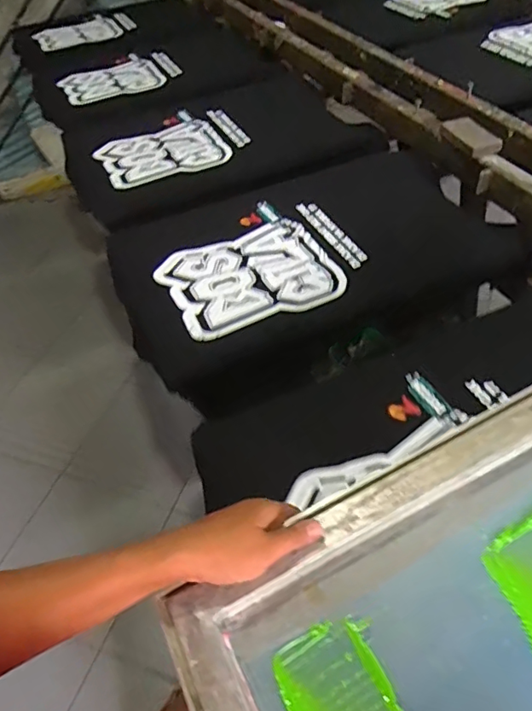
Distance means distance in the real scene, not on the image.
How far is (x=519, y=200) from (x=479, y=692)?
76.8 centimetres

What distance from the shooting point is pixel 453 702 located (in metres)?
0.400

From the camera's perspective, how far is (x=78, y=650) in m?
1.267

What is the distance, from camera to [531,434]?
1.609ft

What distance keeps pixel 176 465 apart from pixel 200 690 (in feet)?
4.483

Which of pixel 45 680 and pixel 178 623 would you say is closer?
pixel 178 623

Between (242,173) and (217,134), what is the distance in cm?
10.5

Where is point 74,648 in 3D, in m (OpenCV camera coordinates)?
(-0.460, 0.702, 1.269)

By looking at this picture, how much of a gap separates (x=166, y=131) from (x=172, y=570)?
104.4cm

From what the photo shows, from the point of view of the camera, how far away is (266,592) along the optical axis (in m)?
0.460

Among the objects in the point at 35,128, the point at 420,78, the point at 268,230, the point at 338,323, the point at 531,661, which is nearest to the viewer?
the point at 531,661

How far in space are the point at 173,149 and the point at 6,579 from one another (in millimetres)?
953

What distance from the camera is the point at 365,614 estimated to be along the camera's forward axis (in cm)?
44.2

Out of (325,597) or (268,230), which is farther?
(268,230)

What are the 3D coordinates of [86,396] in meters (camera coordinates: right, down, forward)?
(-0.623, 0.142, 1.841)

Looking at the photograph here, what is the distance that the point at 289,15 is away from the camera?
1.536m

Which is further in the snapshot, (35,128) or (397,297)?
(35,128)

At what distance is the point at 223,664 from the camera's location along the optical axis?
408mm

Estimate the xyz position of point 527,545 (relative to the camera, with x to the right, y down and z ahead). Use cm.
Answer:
(22.3, 16.2, 45.4)

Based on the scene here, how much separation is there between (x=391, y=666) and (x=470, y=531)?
0.428 ft

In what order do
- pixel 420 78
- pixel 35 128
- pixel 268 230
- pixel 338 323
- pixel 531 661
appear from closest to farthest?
1. pixel 531 661
2. pixel 338 323
3. pixel 268 230
4. pixel 420 78
5. pixel 35 128

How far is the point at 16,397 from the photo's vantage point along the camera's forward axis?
187.9 cm

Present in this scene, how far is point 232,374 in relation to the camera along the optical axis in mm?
743
